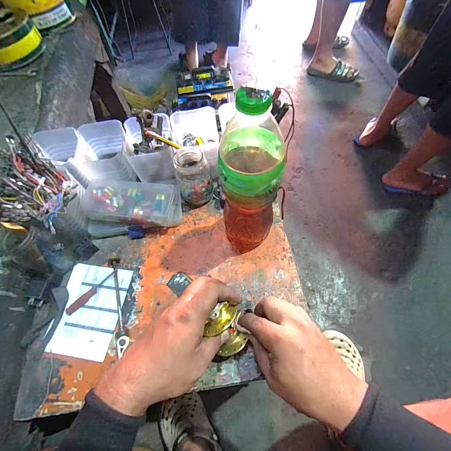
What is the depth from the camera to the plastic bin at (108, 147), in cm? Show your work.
Opposite edges: (72, 163), (129, 163)
Actual size parallel to the image plane ≈ 11.3 cm
Size in the image = 129 - 72 = 57 px
Focal length ≈ 250 px
Depth = focal length · actual size / size in the image = 250 · 11.3 / 57 = 49.6 cm
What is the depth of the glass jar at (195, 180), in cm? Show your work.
Opposite edges: (187, 146), (200, 206)
Actual size parallel to the image plane ≈ 11.4 cm
Size in the image = √((200 - 187)² + (206 - 146)²) = 61 px
Depth = focal length · actual size / size in the image = 250 · 11.4 / 61 = 46.7 cm
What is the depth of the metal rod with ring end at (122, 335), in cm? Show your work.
Opposite edges: (114, 256), (124, 352)
Actual size parallel to the image plane ≈ 15.5 cm
Size in the image = √((124 - 114)² + (352 - 256)²) = 97 px
Depth = focal length · actual size / size in the image = 250 · 15.5 / 97 = 39.9 cm
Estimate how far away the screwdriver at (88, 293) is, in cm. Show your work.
Opposite edges: (66, 314), (117, 271)
Actual size parallel to the image plane ≈ 11.2 cm
Size in the image = √((117 - 66)² + (314 - 271)²) = 67 px
Depth = focal length · actual size / size in the image = 250 · 11.2 / 67 = 41.8 cm
